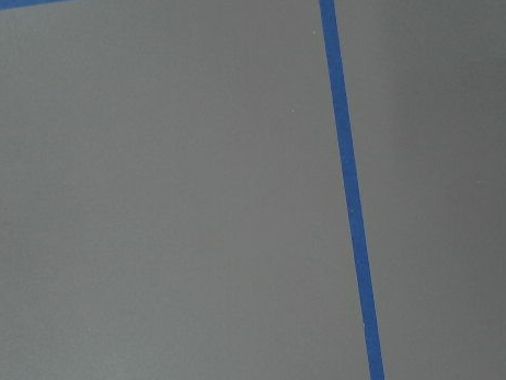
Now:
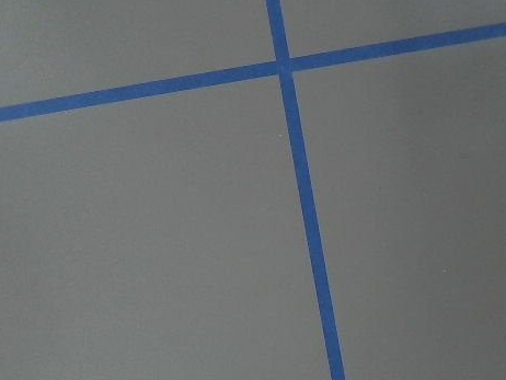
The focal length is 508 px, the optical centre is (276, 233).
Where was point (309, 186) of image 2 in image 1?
[343, 88]
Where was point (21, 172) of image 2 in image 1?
[39, 63]
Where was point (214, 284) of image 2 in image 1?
[240, 188]
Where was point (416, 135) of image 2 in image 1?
[457, 37]
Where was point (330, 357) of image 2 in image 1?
[358, 268]
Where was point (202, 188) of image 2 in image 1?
[230, 87]
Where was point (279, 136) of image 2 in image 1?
[314, 33]
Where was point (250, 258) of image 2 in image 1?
[279, 163]
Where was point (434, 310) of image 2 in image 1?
[467, 222]
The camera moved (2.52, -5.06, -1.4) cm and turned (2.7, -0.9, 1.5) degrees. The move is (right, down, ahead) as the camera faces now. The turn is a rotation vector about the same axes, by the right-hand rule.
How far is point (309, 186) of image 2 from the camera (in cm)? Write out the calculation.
Match in image 1: (343, 88)
Lens distortion: small
Without the rotation = (343, 88) rotated by (-2.7, 0.9, -1.5) degrees = (347, 112)
Disparity in y = 112 - 186 = -74 px
Pixels from centre = 112 - 233 = -121 px
Depth = (focal length · move down - pixels from centre · move ahead) / disparity = (508 · (-5.06) - (-121) · (-1.4)) / (-74) = (-2570.48 - 169.4) / (-74) = -2739.88 / (-74) = 37.0 cm
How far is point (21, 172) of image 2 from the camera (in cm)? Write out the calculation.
Match in image 1: (39, 63)
Lens distortion: small
Without the rotation = (39, 63) rotated by (-2.7, 0.9, -1.5) degrees = (48, 96)
Disparity in y = 96 - 172 = -76 px
Pixels from centre = 96 - 233 = -137 px
Depth = (focal length · move down - pixels from centre · move ahead) / disparity = (508 · (-5.06) - (-137) · (-1.4)) / (-76) = (-2570.48 - 191.8) / (-76) = -2762.28 / (-76) = 36.3 cm
